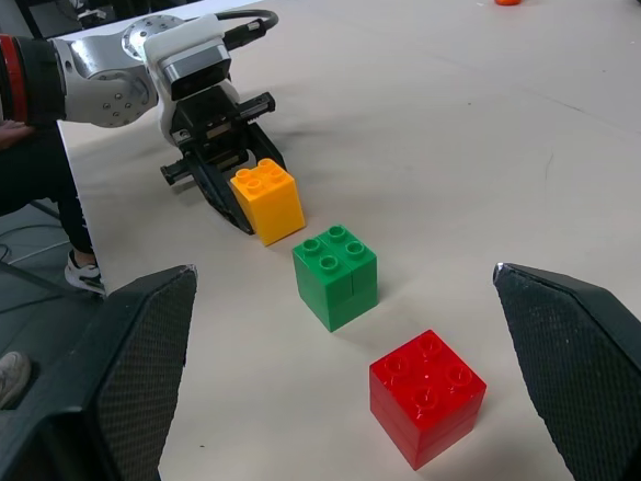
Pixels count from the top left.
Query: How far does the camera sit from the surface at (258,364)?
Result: 21.0 cm.
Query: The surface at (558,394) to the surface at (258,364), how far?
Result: 15.1 cm.
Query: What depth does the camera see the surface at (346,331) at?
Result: 21.9 cm.
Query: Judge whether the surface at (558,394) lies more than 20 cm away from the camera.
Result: No.
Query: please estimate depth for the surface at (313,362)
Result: 20.8 cm.
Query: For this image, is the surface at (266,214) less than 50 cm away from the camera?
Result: Yes.
